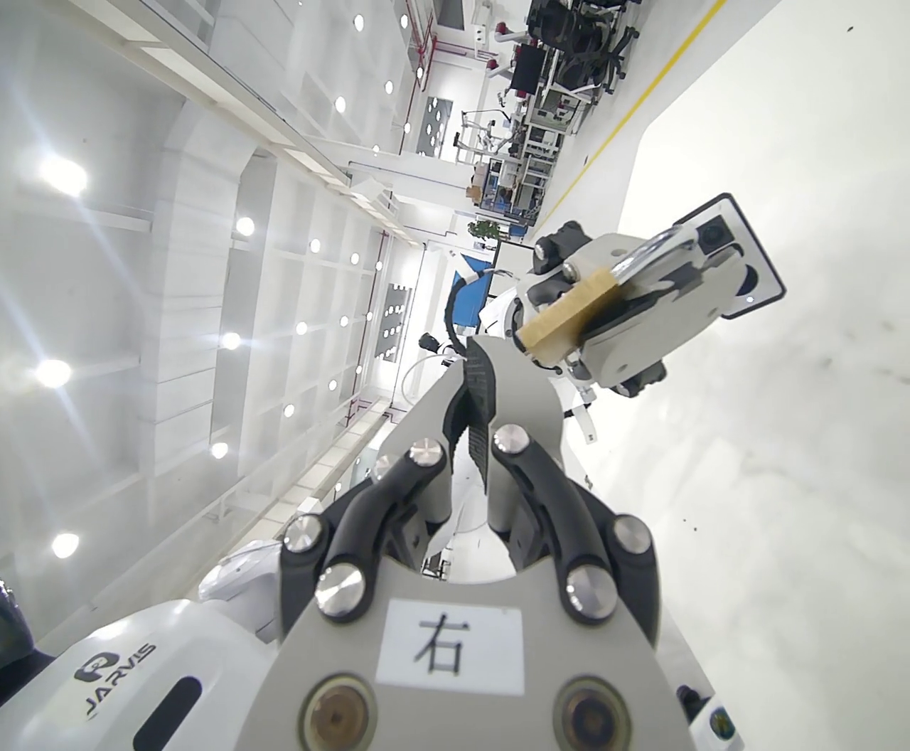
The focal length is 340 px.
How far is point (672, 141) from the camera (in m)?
0.459
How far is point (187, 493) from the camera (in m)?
4.389
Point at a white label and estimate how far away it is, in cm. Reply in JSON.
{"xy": [434, 645], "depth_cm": 6.0}
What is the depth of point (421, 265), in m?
7.106
